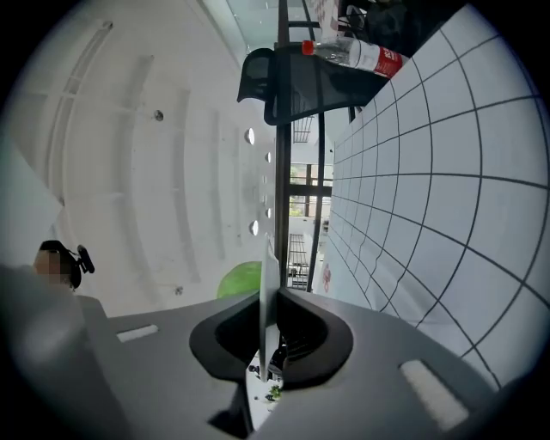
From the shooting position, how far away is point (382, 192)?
0.680ft

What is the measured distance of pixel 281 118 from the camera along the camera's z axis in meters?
0.412

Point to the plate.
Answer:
(265,266)

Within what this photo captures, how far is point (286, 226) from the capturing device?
707 millimetres

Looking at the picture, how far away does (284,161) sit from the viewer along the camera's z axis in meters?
0.623

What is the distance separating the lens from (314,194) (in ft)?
2.094

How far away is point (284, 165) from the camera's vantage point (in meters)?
0.628

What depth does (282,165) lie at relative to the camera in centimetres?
62.9

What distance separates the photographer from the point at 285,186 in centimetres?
65.0

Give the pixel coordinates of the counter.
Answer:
[447,189]

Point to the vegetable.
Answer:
(241, 278)
